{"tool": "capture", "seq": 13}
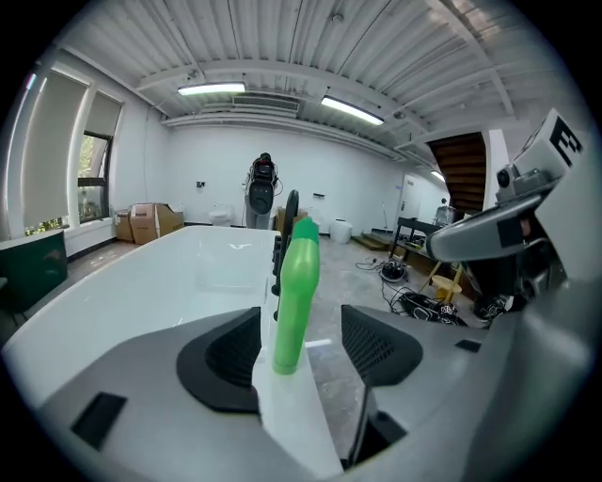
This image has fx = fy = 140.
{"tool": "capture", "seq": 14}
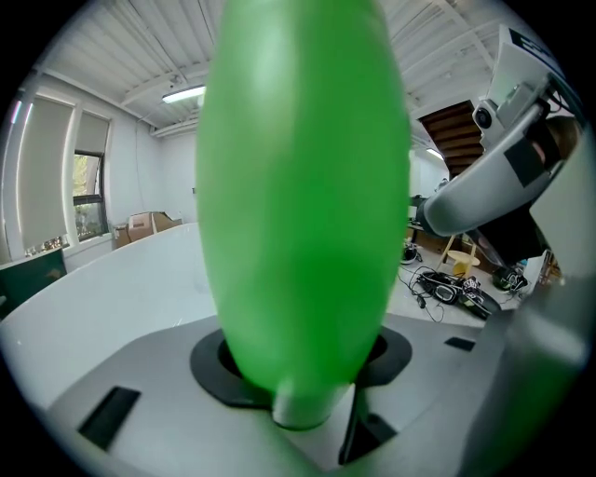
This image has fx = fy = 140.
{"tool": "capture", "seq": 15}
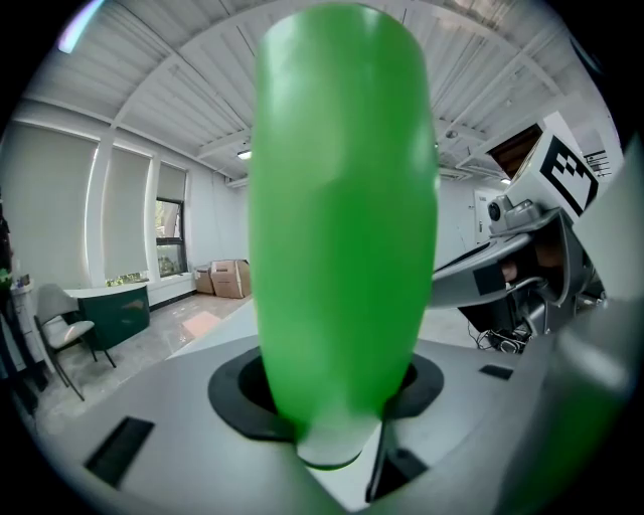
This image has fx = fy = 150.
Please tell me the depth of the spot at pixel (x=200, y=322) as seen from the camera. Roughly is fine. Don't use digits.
five feet
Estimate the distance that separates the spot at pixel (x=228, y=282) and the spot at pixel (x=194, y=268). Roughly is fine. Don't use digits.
three feet
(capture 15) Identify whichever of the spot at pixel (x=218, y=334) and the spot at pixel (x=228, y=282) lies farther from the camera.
the spot at pixel (x=228, y=282)
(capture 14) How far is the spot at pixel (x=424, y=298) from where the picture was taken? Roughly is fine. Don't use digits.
three feet
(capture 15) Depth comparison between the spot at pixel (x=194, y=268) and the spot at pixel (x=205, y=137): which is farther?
the spot at pixel (x=194, y=268)
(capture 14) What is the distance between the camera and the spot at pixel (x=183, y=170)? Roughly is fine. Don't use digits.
eight feet
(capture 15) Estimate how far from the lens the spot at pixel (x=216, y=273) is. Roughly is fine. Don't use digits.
seven feet
